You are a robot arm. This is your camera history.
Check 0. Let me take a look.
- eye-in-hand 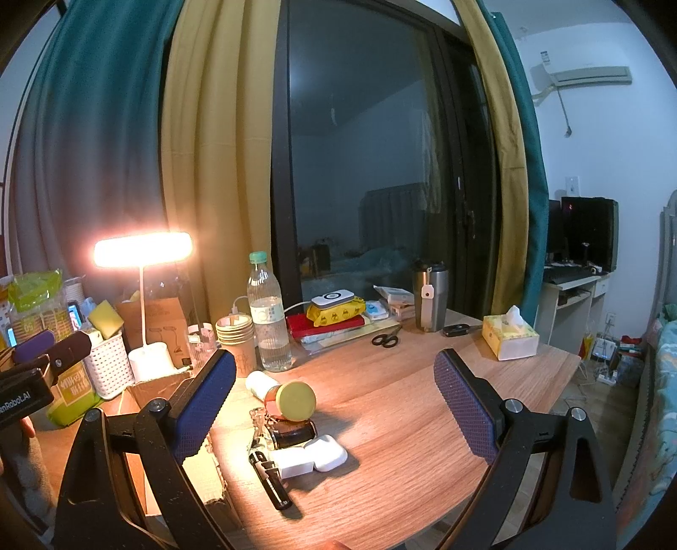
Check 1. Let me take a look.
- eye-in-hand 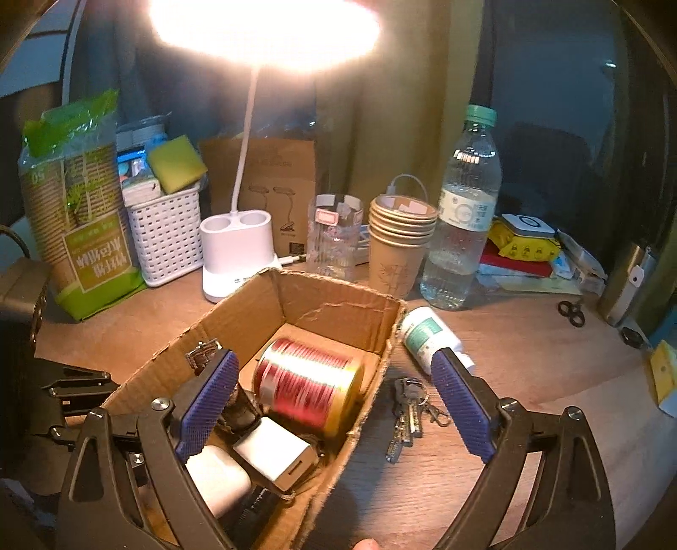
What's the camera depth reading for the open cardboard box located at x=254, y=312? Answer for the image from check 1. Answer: 22 cm
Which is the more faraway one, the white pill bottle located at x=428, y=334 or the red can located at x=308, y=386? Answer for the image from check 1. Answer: The white pill bottle
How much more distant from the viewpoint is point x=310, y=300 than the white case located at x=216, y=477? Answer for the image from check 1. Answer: 12 cm
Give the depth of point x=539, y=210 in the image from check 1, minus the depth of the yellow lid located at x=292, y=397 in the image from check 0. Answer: 18 cm
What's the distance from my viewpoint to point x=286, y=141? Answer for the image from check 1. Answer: 26 cm
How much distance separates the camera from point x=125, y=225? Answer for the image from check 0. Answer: 46 cm
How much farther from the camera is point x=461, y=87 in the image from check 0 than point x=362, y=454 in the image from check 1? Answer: 80 cm
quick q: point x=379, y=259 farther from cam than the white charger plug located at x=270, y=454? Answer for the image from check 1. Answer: Yes
